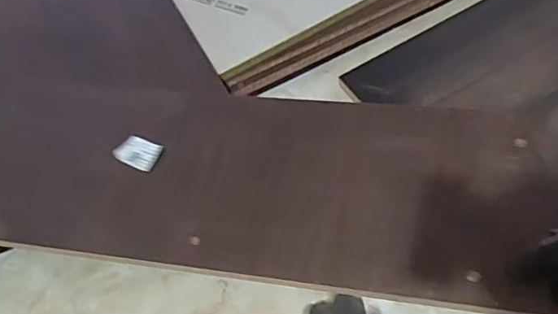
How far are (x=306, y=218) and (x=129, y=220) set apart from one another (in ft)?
0.720

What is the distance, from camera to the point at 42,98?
0.801 m

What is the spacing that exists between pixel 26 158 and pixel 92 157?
0.086 metres

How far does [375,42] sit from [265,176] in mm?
424

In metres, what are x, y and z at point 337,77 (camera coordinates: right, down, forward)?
(0.105, -0.139, 0.889)

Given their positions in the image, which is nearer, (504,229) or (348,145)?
(504,229)

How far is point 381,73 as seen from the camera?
851mm

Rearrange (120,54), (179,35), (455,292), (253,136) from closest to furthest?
(455,292), (253,136), (120,54), (179,35)

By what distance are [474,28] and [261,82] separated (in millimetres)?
390

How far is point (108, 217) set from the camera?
0.651 m

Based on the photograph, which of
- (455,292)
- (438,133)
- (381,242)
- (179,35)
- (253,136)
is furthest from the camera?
(179,35)

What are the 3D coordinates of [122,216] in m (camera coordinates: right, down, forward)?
(-0.190, 0.075, 0.647)

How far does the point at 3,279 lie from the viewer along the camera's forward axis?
742 millimetres

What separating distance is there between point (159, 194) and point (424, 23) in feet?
1.922

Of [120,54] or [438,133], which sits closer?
[438,133]

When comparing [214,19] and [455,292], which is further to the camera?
[214,19]

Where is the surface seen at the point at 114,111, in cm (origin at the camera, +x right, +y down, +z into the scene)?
(-23.2, -6.4, 76.8)

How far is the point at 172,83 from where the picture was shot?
29.89 inches

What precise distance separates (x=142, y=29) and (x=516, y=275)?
65.6 cm

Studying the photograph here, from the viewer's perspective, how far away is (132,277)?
72.8 cm

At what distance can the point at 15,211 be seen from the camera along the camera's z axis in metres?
0.681

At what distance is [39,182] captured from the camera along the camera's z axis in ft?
2.308

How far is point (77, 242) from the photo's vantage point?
63.8 centimetres
